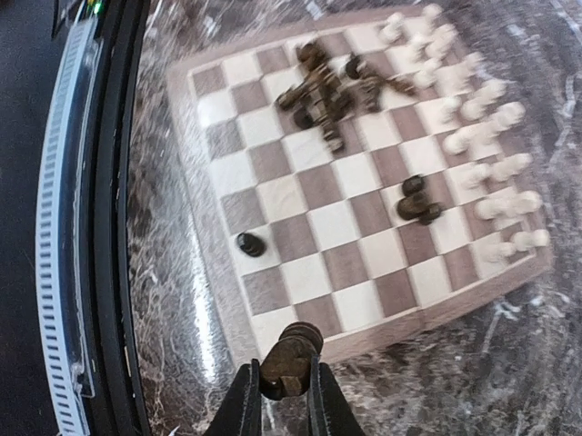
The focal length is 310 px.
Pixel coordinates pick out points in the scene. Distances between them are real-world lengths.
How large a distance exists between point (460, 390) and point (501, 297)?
9.1 cm

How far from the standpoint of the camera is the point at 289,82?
9.57 inches

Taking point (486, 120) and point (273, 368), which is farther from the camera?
point (486, 120)

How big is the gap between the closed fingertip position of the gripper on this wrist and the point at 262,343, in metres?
0.13

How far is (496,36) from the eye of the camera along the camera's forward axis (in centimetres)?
26.7

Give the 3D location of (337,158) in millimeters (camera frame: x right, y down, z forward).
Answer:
(42, -45, 230)

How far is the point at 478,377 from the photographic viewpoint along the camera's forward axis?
0.22 m

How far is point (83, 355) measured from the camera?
239 millimetres

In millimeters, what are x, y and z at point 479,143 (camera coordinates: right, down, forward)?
(168, -65, 224)

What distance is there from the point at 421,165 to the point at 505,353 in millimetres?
192

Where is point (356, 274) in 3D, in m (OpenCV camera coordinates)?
(0.052, 0.040, 0.216)

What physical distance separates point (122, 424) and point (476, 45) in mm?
546

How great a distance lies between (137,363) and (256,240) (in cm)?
16.6

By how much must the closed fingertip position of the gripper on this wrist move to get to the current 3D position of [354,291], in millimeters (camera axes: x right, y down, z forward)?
(51, 0, 121)

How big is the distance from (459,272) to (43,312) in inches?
15.50

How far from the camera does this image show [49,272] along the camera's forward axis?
0.26m

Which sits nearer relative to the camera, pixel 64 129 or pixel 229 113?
pixel 229 113

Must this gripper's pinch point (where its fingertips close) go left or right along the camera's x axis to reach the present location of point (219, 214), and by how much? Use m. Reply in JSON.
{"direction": "left", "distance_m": 0.048}

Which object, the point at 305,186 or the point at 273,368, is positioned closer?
the point at 273,368

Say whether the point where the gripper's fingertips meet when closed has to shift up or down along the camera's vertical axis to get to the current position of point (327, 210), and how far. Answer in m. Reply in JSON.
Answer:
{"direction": "up", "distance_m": 0.058}

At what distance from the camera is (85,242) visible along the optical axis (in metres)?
0.26

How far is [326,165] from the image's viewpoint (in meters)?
0.23

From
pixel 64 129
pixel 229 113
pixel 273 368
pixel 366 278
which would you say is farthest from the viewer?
pixel 64 129

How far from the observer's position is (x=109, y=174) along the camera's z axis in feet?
0.89

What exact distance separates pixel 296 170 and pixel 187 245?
11.0 cm

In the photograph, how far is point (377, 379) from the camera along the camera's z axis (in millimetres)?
226

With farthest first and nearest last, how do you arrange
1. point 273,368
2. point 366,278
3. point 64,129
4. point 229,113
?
1. point 64,129
2. point 229,113
3. point 366,278
4. point 273,368
